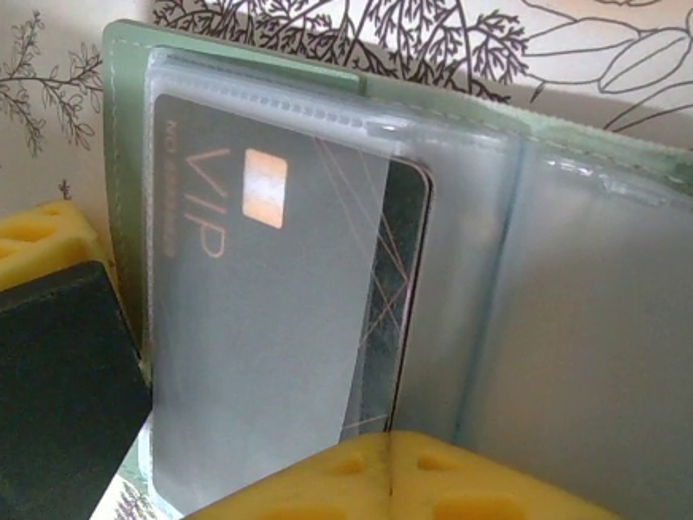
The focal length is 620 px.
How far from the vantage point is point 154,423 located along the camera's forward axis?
13.8cm

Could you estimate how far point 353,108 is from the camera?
88 millimetres

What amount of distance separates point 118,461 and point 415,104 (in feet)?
0.30

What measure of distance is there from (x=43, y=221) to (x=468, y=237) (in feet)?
0.29

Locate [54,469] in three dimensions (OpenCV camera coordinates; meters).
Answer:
(-0.051, 0.036, 0.112)

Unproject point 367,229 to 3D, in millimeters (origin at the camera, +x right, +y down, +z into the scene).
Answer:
(3, -5, 91)

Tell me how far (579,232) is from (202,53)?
7.2 centimetres

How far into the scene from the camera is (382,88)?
0.09 metres

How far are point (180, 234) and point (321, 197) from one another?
0.04m

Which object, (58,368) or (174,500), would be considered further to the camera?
(174,500)

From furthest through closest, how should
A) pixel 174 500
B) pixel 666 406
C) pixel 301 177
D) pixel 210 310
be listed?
1. pixel 174 500
2. pixel 210 310
3. pixel 301 177
4. pixel 666 406

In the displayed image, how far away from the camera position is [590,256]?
0.248ft

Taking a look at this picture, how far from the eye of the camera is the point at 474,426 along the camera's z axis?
92mm

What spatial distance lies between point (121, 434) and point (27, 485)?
0.02m

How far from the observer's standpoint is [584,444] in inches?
3.24

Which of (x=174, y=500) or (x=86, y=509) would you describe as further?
(x=174, y=500)

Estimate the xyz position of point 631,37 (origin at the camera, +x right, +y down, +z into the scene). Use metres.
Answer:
(0.034, -0.026, 0.070)

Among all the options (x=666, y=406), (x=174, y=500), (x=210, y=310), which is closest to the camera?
(x=666, y=406)

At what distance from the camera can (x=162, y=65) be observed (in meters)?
0.11

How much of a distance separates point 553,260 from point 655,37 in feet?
0.10

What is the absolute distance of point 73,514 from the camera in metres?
0.12

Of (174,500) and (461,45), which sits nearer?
(461,45)

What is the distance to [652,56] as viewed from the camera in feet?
0.23
